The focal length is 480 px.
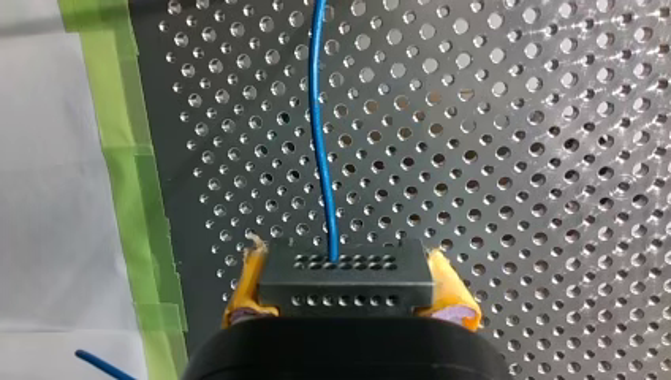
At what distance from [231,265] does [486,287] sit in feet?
0.614

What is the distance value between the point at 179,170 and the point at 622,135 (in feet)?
0.964

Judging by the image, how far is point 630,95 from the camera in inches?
11.18

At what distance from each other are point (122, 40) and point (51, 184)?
0.133 m

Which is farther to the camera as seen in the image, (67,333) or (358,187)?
(67,333)

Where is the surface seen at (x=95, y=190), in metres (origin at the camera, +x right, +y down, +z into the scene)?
(-0.185, -0.010, 0.366)

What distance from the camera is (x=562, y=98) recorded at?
291mm

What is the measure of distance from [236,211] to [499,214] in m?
0.184

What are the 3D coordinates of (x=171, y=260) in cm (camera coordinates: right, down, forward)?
(-12.8, 4.4, 36.9)

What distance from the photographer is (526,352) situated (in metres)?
0.343

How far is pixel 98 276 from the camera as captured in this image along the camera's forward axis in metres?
0.389

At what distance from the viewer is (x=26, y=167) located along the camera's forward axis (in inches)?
14.74

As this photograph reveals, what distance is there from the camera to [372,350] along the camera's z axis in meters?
0.078

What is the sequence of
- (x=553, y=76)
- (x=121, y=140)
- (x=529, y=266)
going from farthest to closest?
(x=121, y=140), (x=529, y=266), (x=553, y=76)

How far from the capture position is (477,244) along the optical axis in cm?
32.9

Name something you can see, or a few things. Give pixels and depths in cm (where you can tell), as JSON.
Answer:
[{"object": "black connector", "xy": [347, 298], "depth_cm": 11.0}, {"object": "blue cable", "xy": [320, 143]}]

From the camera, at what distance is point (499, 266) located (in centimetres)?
32.8

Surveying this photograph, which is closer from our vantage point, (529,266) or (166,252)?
(529,266)
